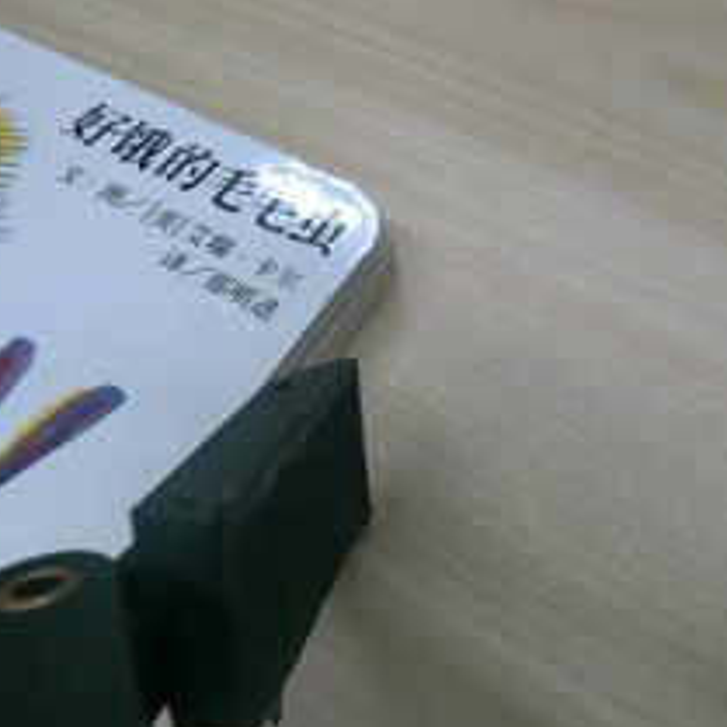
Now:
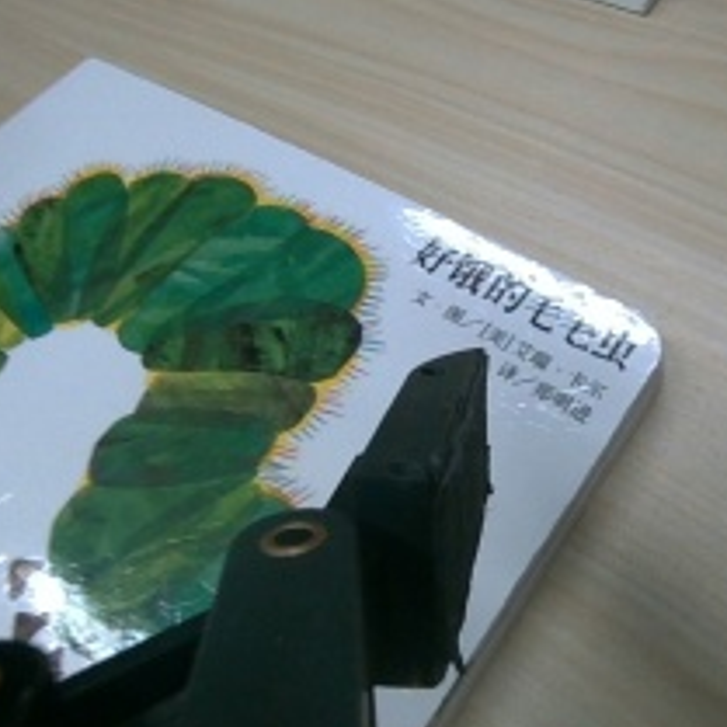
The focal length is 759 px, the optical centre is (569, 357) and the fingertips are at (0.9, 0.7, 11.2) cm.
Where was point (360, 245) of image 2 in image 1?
out of view
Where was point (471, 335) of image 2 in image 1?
[131, 219]
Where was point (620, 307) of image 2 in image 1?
[333, 183]
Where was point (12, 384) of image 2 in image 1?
out of view
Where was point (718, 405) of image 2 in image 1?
[461, 303]
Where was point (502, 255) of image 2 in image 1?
[188, 125]
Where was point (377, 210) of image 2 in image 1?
[30, 73]
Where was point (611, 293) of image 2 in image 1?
[323, 167]
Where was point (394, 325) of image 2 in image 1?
[27, 208]
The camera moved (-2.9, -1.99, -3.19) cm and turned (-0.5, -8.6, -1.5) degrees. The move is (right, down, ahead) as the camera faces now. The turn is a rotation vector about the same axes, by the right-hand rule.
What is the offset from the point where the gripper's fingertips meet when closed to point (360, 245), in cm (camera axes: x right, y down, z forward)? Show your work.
Match in image 1: out of view, so can't triangulate
Depth by eye ≈ 17.4 cm
Right of the camera = (x − centre x) × depth / focal length = (360 − 569) × 17.4 / 759 = -4.8 cm
Down from the camera = (y − centre y) × depth / focal length = (245 − 357) × 17.4 / 759 = -2.6 cm
Offset = (right, down, depth) − fingertips = (-4.8, -2.6, 17.4) − (0.9, 0.7, 11.2) = (-5.7, -3.3, 6.2) cm
Between the fingers? no
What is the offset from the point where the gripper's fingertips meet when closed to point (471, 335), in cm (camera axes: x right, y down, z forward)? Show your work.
Match in image 1: (131, 219)
Lens distortion: small
Without the rotation = (131, 219) rotated by (0.5, 8.6, 1.5) degrees = (275, 213)
Shift in x = 275 − 471 = -196 px
Pixels from centre = 275 − 569 = -294 px
Depth = (focal length × move right − pixels from centre × move ahead) / shift = (759 × (-2.9) − (-294) × (-3.19)) / (-196) = (-2201.1 − 937.86) / (-196) = -3138.96 / (-196) = 16.0 cm
Right of the camera = (x − centre x) × depth / focal length = (471 − 569) × 16.0 / 759 = -2.1 cm
Down from the camera = (y − centre y) × depth / focal length = (335 − 357) × 16.0 / 759 = -0.5 cm
Offset = (right, down, depth) − fingertips = (-2.1, -0.5, 16.0) − (0.9, 0.7, 11.2) = (-3.0, -1.2, 4.8) cm
Between the fingers? no
